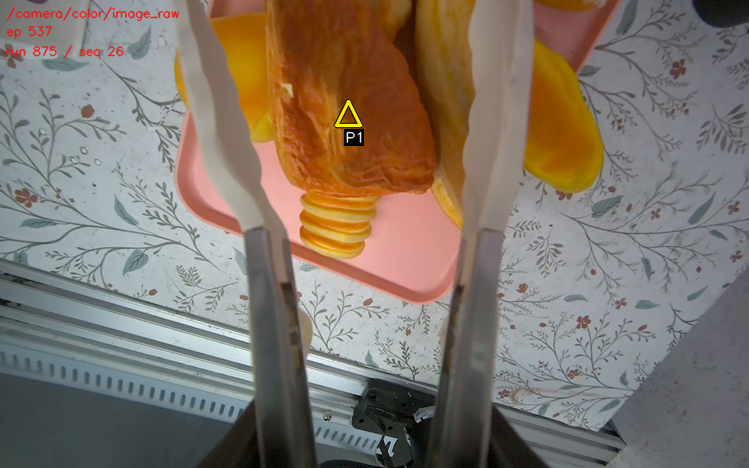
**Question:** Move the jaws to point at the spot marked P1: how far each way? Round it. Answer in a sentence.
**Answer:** Pointing the fingers straight at the spot marked P1 calls for a shift of 0 inches left and 3 inches up.

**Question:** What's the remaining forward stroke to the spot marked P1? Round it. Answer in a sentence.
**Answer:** The remaining forward travel before the fingers are even with the spot marked P1 is 3 inches.

